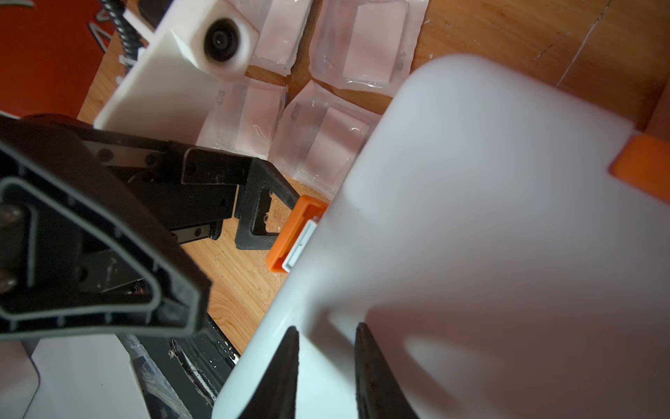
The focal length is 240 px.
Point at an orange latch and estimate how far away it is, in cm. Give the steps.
Pixel: (293, 236)
Opposite edges: (274, 272), (316, 198)
Apparent size = √((316 − 274)² + (272 − 198)²) = 85 px
Real size ≈ 4.5 cm
Distance = focal length × real size ÷ apparent size = 240 × 4.5 ÷ 85 = 12.7 cm
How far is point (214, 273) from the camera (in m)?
0.311
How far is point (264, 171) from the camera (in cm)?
16.9
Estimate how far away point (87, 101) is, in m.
0.401
